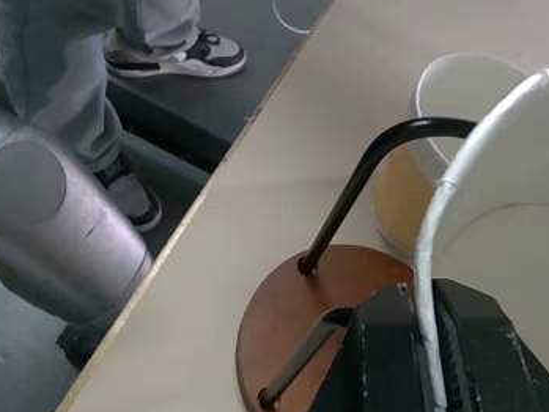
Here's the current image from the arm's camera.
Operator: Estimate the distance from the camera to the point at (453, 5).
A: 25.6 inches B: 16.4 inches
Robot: B
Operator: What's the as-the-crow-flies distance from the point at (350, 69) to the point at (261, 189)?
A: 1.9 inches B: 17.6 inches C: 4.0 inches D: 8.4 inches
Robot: C
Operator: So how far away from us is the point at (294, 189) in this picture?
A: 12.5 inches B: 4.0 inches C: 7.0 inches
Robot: A
